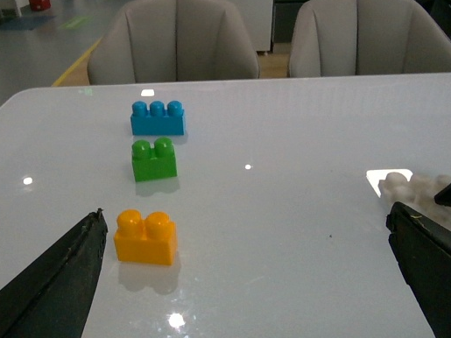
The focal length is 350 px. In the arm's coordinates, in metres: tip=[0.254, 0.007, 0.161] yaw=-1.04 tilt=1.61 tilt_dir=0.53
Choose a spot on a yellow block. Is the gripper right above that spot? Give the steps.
Yellow block: at (147, 238)
Where the gripper would land: below the image
Gap right in the image ≈ -0.067 m
Gap up in the image ≈ 0.204 m
Image right, in the arm's axes = (cos(yaw), sin(yaw)) = (cos(-1.04), sin(-1.04)) = (0.506, -0.862)
Image up, in the arm's axes = (-sin(yaw), cos(yaw)) = (0.862, 0.506)
Move = gap right × image right + gap up × image up = -0.067 × (0.506, -0.862) + 0.204 × (0.862, 0.506) = (0.142, 0.161) m
Goal = tip + move = (0.254, 0.007) + (0.142, 0.161) = (0.396, 0.168) m
Length of the move = √(0.142² + 0.161²) = 0.215 m
Lined up (within 0.02 m)? 0.215 ≥ 0.02, so no
